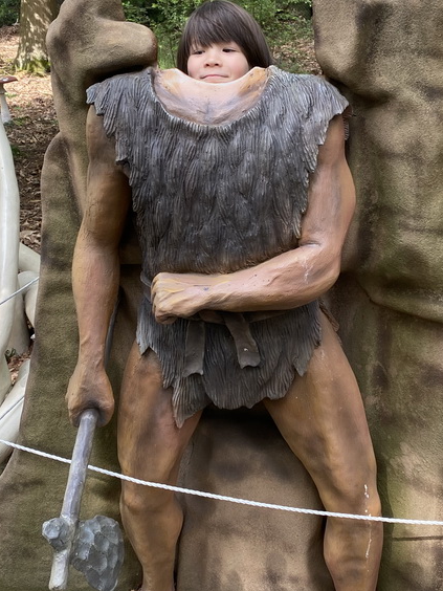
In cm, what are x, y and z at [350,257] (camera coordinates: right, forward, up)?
(44, 257, 13)

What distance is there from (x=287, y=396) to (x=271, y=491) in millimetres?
548

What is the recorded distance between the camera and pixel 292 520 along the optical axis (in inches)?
112

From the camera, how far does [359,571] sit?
2.66 meters

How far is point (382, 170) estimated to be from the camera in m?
2.39

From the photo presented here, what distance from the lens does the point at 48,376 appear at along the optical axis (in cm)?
283

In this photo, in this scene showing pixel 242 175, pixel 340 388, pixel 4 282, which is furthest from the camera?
pixel 4 282

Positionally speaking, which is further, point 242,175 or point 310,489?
point 310,489

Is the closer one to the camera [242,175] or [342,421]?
[242,175]

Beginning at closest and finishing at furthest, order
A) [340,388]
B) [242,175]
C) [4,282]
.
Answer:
[242,175]
[340,388]
[4,282]

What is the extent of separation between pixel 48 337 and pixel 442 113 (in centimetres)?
157

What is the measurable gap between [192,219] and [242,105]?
1.14 ft

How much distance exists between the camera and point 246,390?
2378mm

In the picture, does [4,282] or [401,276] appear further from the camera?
[4,282]

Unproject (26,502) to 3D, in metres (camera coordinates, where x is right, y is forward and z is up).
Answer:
(-0.74, 2.99, -0.79)

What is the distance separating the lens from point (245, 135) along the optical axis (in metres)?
2.05

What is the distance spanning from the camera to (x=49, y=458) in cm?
295

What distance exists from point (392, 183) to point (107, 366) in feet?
3.94

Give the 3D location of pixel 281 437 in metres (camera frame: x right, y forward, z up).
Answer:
(0.22, 2.82, -0.52)

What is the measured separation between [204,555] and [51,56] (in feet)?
6.21

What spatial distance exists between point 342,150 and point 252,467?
4.16ft

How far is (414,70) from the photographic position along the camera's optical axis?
2232mm

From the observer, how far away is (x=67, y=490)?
2.08 metres
